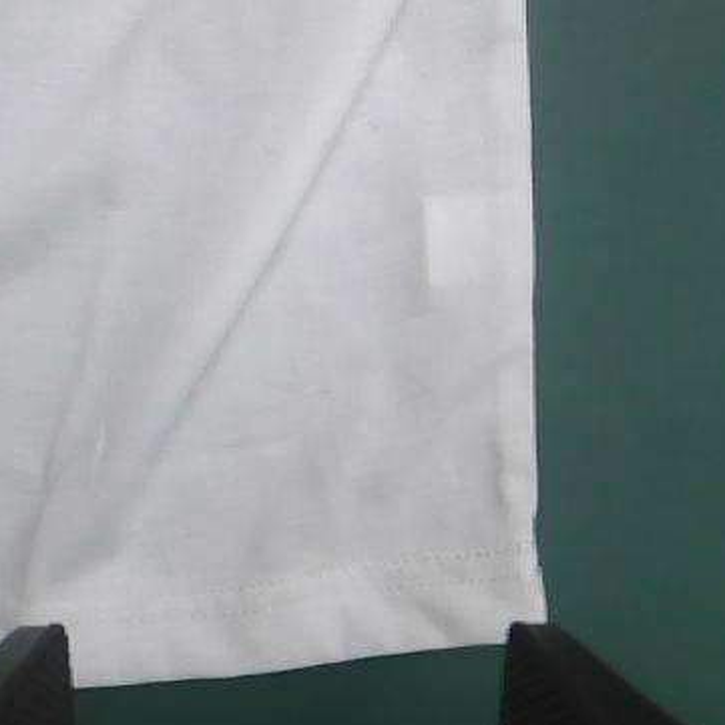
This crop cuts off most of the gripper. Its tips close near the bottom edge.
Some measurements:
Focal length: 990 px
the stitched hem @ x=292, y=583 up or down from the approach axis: down
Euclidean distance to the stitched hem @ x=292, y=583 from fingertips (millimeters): 115
